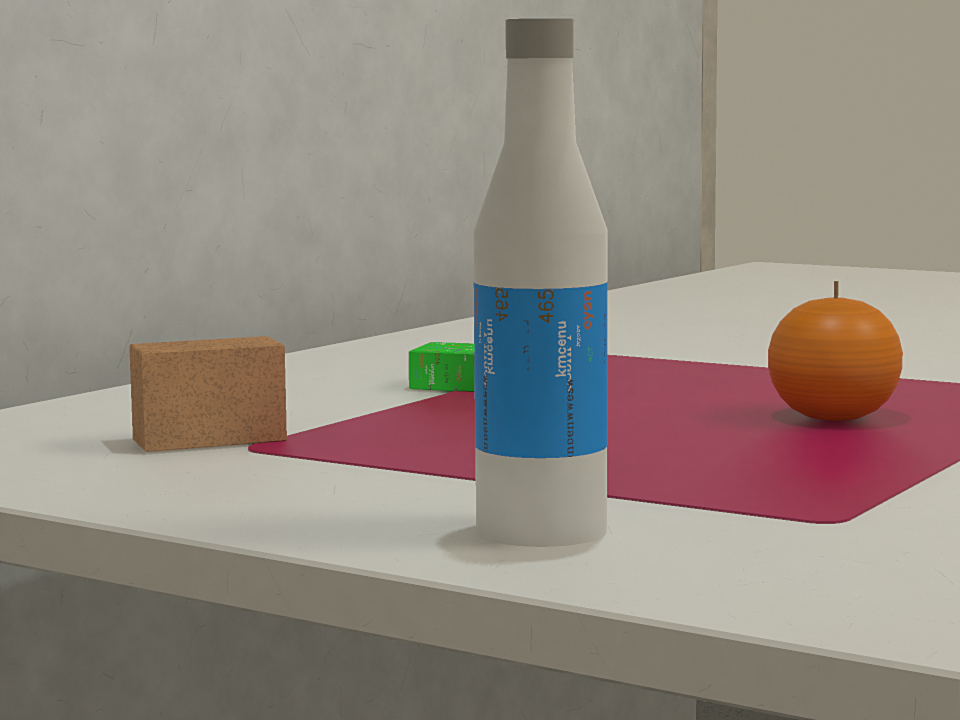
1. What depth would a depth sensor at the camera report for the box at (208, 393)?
106.3 centimeters
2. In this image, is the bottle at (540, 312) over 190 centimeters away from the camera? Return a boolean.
false
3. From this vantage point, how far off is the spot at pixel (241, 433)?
107.3 centimeters
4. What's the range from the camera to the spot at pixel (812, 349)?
109.8 centimeters
